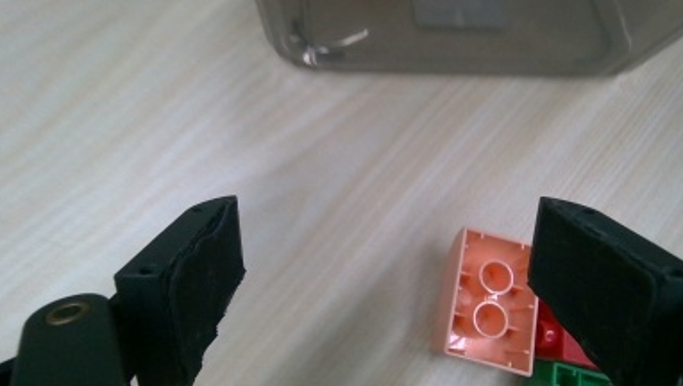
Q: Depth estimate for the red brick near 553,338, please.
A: Around 132 millimetres.
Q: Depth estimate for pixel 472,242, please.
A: Around 147 millimetres.
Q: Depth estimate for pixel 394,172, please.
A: Around 181 millimetres.
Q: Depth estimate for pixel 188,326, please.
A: Around 70 millimetres.
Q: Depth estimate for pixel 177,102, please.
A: Around 188 millimetres.
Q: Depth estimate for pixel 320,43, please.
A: Around 201 millimetres.
